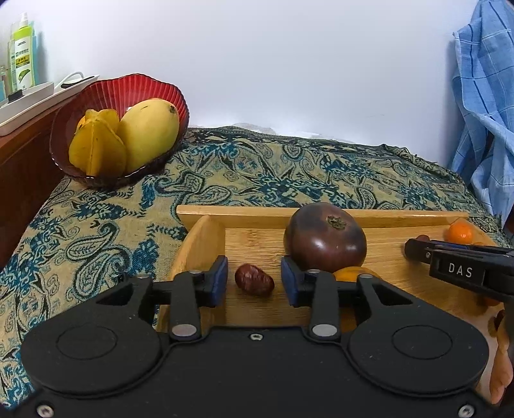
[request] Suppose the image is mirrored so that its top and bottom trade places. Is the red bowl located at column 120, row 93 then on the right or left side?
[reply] Left.
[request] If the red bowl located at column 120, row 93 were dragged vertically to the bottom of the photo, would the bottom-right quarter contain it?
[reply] No.
